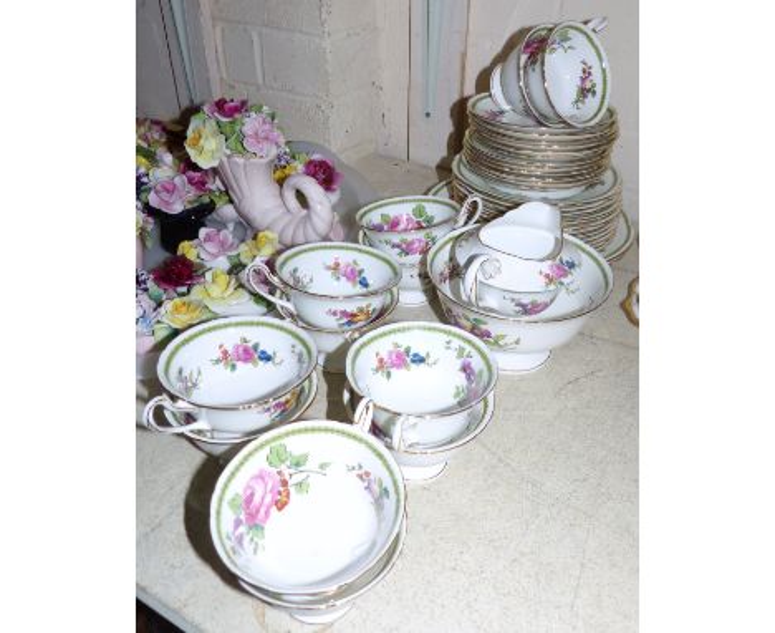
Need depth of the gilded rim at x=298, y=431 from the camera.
approximately 537 mm

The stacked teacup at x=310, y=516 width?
approximately 96 mm

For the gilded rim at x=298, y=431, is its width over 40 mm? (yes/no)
yes

